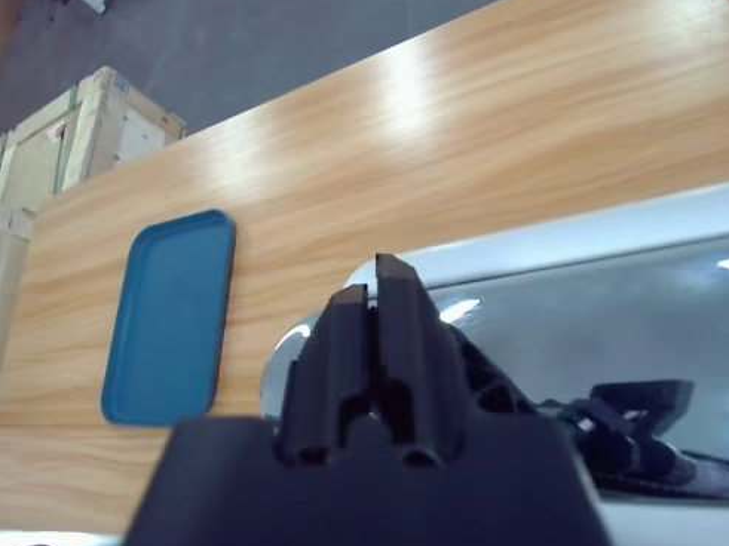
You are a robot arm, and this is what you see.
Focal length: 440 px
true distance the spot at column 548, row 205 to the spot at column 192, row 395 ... 0.361 metres
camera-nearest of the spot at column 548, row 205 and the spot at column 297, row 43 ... the spot at column 548, row 205
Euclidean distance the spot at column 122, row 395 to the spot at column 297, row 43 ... 1.614 metres
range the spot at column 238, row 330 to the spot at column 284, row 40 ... 1.667 metres
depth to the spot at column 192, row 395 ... 0.425 metres
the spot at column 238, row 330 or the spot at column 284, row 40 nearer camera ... the spot at column 238, row 330
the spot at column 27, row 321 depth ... 0.620 metres
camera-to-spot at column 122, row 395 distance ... 0.475 metres
